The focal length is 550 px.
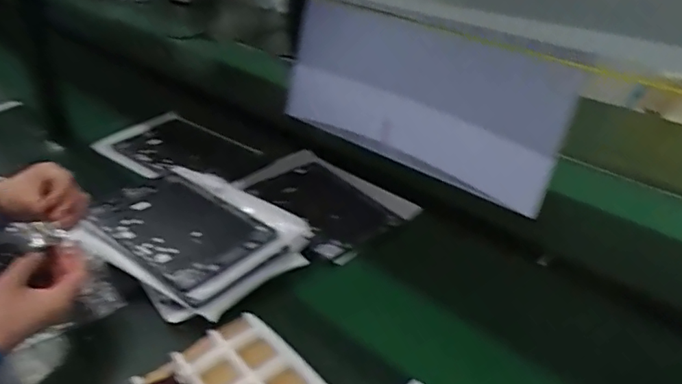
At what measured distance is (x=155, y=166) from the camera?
99.2 cm

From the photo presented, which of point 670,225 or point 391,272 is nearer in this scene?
point 391,272

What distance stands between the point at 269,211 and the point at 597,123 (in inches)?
55.75

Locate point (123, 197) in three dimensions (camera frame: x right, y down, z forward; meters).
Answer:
(-0.323, 0.009, 0.805)

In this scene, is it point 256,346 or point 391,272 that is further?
point 391,272

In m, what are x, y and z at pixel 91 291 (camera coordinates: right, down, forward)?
(-0.330, 0.132, 0.716)

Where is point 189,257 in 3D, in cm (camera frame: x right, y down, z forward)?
(-20.3, 8.8, 72.7)

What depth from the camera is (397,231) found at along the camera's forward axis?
2.782ft

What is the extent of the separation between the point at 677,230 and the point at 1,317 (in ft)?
3.244

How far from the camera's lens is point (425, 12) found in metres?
0.419

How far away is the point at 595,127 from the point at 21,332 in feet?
5.795

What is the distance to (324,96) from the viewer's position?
2.913ft

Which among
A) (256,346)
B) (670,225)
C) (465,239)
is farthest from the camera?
(670,225)

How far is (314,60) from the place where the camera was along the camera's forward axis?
0.829 m

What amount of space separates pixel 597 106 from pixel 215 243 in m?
1.502

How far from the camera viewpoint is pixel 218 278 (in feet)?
2.254

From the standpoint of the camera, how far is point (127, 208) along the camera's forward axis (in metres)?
0.791

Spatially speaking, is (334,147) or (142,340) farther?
(334,147)

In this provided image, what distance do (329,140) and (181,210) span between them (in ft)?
1.126

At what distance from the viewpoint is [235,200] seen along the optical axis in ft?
2.721

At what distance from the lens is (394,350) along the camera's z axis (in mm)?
880

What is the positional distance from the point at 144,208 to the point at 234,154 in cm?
26.4

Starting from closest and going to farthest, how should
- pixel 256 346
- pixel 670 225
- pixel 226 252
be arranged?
pixel 256 346
pixel 226 252
pixel 670 225
